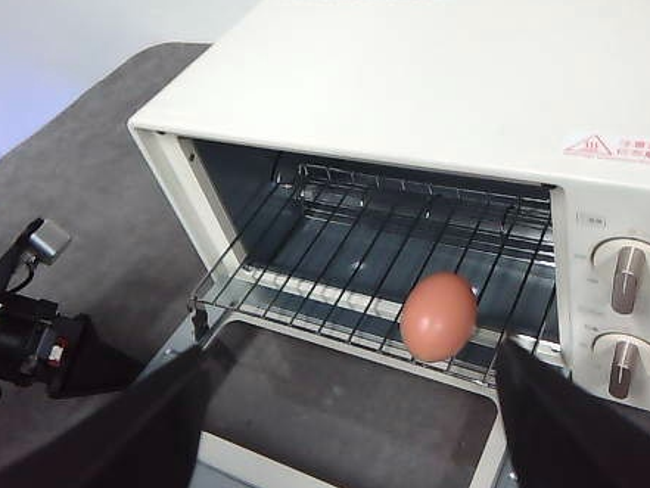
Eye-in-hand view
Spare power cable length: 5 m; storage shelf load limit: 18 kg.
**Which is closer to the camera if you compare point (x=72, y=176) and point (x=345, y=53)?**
point (x=345, y=53)

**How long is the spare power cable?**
The spare power cable is 5 m long.

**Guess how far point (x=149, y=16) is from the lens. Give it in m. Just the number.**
0.981

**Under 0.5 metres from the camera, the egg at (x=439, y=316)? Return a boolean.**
true

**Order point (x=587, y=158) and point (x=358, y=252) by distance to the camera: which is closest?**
point (x=587, y=158)

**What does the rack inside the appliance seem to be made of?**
Metal wire

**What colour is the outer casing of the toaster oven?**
White or off-white

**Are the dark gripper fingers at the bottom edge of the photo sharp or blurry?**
They look blurry and out of focus.

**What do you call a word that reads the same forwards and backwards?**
A palindrome

